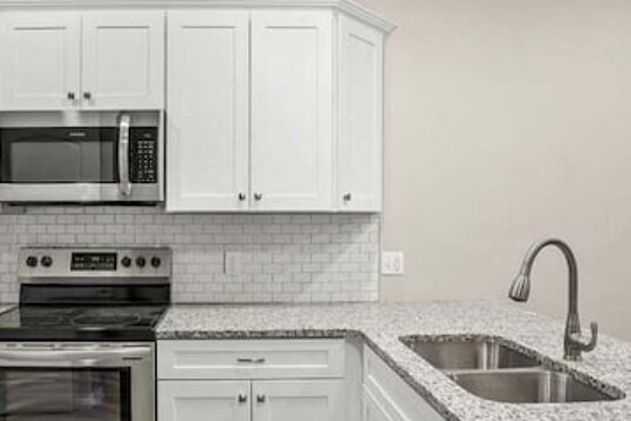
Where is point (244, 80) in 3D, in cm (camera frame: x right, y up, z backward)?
(-34, 61, -299)

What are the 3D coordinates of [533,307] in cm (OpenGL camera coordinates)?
(113, -51, -353)

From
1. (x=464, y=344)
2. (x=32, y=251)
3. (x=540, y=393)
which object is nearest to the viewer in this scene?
(x=540, y=393)

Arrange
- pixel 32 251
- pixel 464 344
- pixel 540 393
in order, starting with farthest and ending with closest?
pixel 32 251
pixel 464 344
pixel 540 393

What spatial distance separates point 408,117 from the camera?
135 inches

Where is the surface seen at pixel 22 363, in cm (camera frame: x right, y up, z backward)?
(-119, -62, -250)

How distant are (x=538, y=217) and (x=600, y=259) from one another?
403 millimetres

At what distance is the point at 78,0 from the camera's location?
2.87 metres

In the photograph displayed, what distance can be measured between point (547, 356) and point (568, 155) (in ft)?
5.64

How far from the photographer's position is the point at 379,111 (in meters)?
3.29

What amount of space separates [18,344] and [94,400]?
0.39 metres

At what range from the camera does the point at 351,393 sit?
273 centimetres

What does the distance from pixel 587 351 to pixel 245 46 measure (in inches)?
74.1

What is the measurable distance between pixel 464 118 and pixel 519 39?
51 centimetres

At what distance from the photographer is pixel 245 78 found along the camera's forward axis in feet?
9.81

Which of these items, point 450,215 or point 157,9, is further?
point 450,215

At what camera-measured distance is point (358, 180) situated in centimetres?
316

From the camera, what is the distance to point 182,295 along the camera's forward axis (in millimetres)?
3253

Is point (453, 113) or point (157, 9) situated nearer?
point (157, 9)

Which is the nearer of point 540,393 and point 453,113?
point 540,393

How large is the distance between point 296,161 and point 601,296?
1.84 metres

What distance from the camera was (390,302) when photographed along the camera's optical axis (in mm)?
3416

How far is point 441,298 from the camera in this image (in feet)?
11.4
